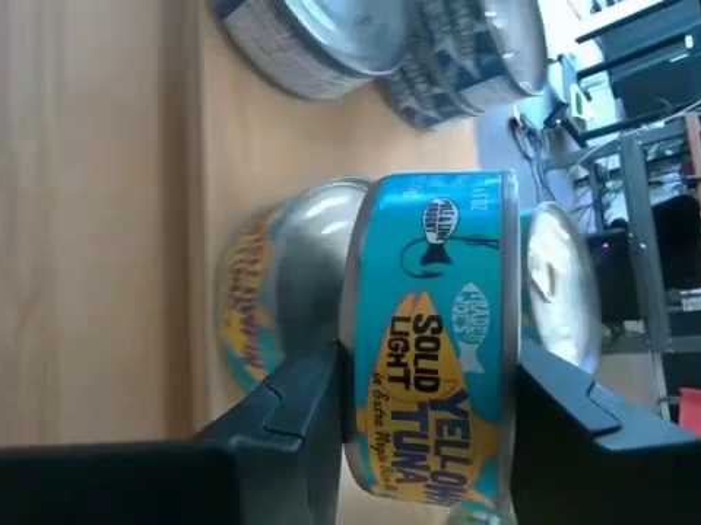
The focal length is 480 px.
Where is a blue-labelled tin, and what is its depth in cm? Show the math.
Position in the image: (431, 296)
Edges: (341, 335), (517, 343)
Span in the image = √((517 - 341)² + (343 - 335)²) = 176 px
True span ≈ 3.2 cm
Depth = focal length × true span / span in the image = 480 × 3.2 / 176 = 8.7 cm
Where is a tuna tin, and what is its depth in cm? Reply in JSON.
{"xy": [320, 44], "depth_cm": 16.4}
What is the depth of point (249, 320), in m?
0.136
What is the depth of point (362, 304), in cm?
8.8
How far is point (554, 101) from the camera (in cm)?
317.5
